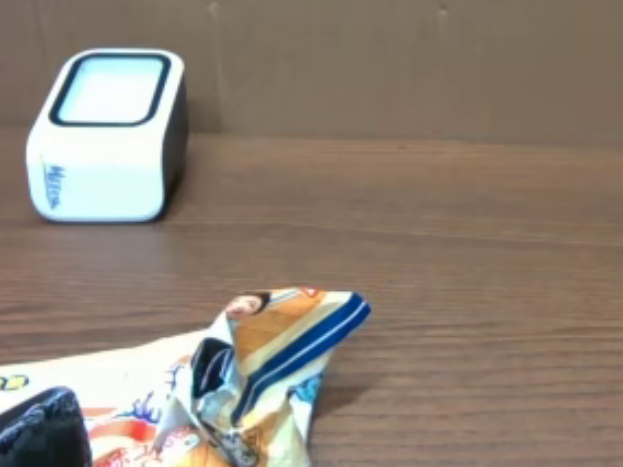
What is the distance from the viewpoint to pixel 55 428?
9.6cm

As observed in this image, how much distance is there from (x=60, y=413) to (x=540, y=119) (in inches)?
22.49

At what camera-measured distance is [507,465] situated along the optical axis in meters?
0.32

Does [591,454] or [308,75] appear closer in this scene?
[591,454]

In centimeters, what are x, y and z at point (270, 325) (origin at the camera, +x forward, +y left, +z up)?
(31.8, 1.6, -3.9)

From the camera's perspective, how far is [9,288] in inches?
18.15

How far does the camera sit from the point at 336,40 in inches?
23.54

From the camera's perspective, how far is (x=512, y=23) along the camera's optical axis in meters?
0.57

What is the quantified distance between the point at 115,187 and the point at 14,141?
0.20 m

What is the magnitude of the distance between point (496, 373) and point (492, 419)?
0.03 m

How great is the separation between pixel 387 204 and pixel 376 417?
21.3 centimetres

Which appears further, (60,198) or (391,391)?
(60,198)

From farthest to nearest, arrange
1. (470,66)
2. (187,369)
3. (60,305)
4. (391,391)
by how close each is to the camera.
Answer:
1. (470,66)
2. (60,305)
3. (391,391)
4. (187,369)

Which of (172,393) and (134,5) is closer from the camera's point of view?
(172,393)

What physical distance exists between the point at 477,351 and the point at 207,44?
1.223 feet

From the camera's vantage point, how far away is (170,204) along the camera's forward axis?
1.784 feet

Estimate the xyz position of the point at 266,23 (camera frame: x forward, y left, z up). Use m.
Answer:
(0.601, 0.037, 0.178)

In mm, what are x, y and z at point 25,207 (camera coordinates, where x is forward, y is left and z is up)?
(550, 202, 21)

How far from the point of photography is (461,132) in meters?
0.62

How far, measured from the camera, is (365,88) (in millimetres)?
616

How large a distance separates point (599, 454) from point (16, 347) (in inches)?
11.91

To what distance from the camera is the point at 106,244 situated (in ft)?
1.64

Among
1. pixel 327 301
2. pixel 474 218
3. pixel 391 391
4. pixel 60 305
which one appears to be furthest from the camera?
pixel 474 218
